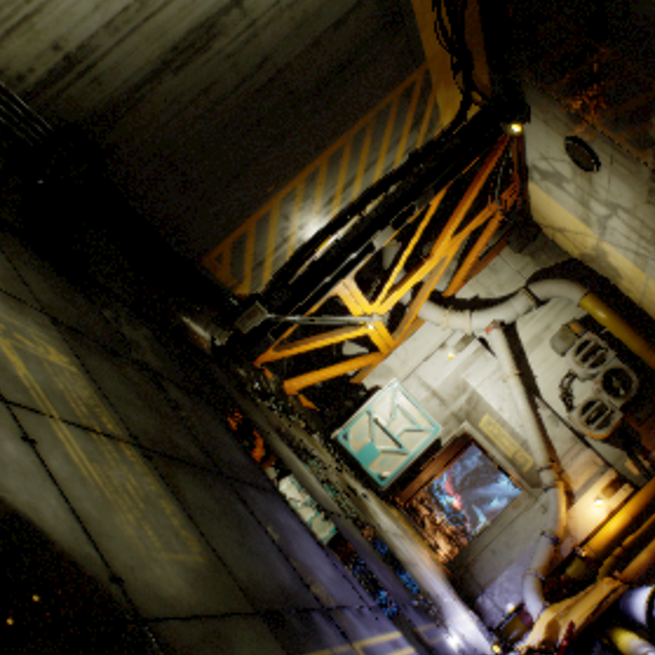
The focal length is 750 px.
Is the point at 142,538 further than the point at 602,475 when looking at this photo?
No

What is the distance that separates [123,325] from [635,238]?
9949 millimetres

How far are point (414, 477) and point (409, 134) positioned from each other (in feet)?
28.1

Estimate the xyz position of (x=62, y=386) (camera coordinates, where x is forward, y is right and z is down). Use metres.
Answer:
(5.34, -1.79, 0.39)

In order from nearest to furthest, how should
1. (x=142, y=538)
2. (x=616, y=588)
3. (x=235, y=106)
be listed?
(x=142, y=538)
(x=235, y=106)
(x=616, y=588)

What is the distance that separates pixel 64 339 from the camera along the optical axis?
6262 mm

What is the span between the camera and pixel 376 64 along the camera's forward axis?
33.5ft

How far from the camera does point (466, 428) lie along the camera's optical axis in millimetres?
17396

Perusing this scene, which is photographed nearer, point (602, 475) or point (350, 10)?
point (350, 10)

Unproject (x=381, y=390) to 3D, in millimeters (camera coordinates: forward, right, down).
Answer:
(16910, 1285, 1408)

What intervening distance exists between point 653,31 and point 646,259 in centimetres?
614

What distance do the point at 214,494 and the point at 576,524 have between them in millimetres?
11159

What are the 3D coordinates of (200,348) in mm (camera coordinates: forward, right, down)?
(11717, -1881, 308)

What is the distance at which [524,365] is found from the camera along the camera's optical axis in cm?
1711

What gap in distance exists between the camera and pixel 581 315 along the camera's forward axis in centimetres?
1708

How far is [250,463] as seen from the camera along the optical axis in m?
8.40

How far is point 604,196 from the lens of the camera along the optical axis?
13.7 metres

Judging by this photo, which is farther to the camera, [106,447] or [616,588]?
[616,588]

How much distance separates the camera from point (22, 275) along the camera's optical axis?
665 cm

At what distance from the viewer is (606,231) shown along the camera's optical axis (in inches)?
582

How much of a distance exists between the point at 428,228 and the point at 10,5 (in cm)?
1272

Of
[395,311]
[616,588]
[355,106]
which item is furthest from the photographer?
[395,311]

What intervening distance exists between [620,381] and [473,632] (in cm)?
641
